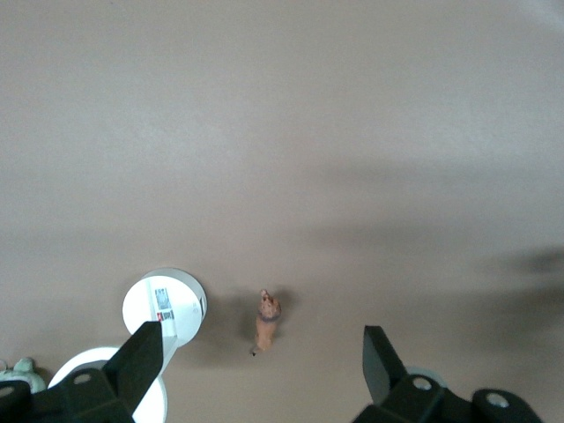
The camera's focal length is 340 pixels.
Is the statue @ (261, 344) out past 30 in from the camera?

No

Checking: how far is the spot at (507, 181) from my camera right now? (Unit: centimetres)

About 51.2 cm

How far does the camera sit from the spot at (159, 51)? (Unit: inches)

About 18.6 in

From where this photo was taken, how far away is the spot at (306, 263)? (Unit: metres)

About 0.529 m

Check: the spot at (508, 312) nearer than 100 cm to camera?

Yes

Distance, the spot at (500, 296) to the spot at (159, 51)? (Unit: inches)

About 25.0 in

